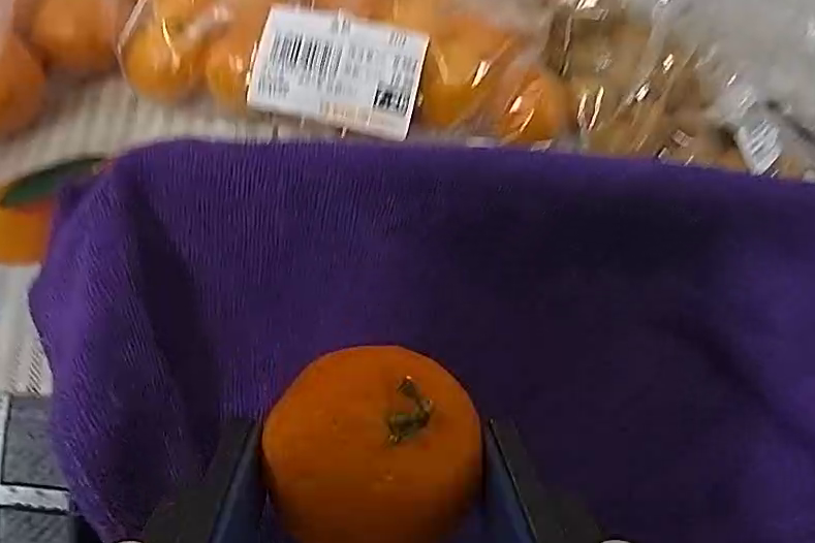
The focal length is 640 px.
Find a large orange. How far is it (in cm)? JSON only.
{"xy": [371, 450], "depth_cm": 10.1}
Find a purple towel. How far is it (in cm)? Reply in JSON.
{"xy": [698, 348], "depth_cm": 19.0}
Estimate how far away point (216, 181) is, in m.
0.161
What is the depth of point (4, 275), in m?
0.174
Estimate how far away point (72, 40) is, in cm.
21.3
